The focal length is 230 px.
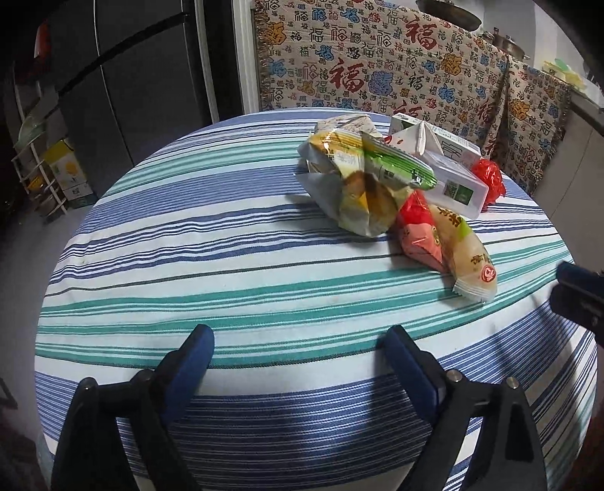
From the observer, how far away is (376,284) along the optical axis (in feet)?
0.428

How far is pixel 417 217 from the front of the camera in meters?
0.131

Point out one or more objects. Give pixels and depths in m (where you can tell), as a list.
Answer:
- dark cabinets [132,87]
- tablecloth [242,264]: 0.138 m
- wrappers [378,181]: 0.116 m

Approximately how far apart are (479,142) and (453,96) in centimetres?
23.9

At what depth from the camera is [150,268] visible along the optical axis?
5.37 inches

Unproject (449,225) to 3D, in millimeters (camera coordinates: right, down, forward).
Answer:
(104, -26, 135)

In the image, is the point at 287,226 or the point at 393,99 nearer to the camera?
the point at 287,226

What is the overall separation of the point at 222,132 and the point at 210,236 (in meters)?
0.213

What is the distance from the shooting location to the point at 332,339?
4.36 inches

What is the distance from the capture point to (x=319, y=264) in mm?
139

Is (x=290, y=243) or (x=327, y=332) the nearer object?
(x=327, y=332)

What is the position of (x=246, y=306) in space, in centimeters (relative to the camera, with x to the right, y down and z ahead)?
(-2.8, 2.3, 12.2)

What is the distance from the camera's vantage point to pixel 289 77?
56.2cm

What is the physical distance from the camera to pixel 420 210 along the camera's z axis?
134 millimetres

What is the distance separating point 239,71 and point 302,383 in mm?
756

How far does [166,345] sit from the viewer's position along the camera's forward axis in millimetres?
105

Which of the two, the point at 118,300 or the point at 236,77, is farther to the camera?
the point at 236,77

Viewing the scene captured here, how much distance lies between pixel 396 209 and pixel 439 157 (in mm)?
98
